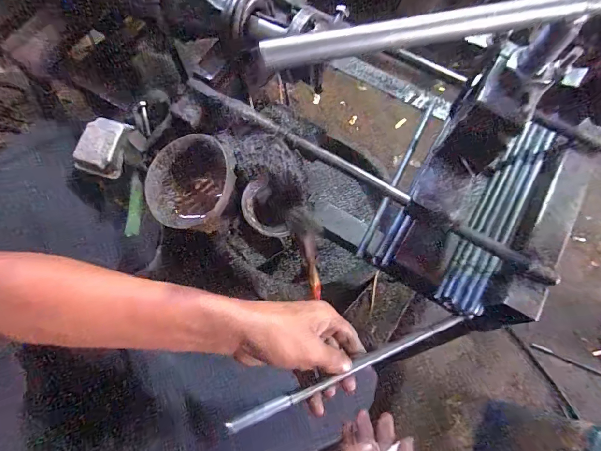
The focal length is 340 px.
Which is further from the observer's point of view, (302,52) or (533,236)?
(533,236)

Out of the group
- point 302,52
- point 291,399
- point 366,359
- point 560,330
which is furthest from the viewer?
point 560,330

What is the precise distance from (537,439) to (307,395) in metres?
0.714

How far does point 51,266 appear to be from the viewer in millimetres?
302

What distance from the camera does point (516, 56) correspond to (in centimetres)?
30.6

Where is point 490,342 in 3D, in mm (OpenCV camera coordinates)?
(597, 369, 1057)

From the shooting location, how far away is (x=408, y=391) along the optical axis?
1038 mm

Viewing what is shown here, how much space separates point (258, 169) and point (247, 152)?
0.029 meters

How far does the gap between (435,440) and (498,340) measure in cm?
36.3

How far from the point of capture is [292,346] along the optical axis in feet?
0.929

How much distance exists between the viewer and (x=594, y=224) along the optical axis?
117.2 cm

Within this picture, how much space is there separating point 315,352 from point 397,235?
0.245 meters

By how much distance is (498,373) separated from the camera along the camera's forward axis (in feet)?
3.292

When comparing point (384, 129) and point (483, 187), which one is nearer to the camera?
point (483, 187)

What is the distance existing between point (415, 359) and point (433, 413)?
156 mm

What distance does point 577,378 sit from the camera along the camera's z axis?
1048mm

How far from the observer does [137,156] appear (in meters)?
0.490

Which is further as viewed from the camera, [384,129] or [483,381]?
[384,129]

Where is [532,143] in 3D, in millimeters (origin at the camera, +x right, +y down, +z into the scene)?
(333, -118, 482)

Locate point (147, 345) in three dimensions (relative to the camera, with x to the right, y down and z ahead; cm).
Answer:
(-14.1, 11.0, 30.9)

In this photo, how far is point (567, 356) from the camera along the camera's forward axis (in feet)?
3.517

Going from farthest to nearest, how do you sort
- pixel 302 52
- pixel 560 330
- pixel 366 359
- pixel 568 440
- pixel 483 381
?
pixel 560 330, pixel 483 381, pixel 568 440, pixel 366 359, pixel 302 52

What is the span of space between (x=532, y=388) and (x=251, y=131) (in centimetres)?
107.7
